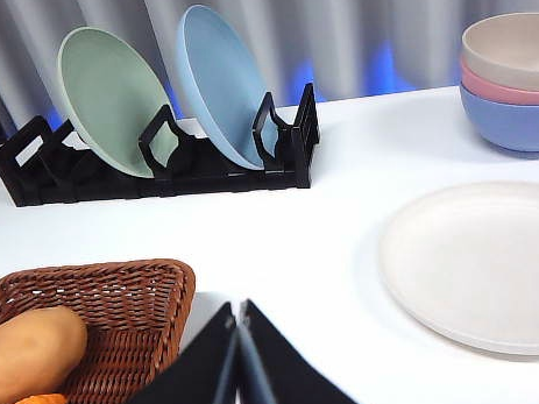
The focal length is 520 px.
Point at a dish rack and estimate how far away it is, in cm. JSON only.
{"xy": [62, 172], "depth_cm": 65.9}
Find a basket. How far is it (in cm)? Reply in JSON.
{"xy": [132, 304], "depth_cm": 41.8}
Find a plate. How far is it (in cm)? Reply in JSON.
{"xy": [494, 262], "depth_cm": 41.8}
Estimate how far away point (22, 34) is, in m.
0.825
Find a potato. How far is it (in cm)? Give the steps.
Location: (26, 356)
Opposite edges: (7, 321), (43, 392)
Size in pixels = √((43 - 7)² + (392 - 321)²) = 80 px
True size ≈ 5.9 cm
Distance from the camera = focal length · true size / size in pixels = 520 · 5.9 / 80 = 38.4 cm
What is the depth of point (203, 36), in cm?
59.1
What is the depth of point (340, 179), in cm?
56.7
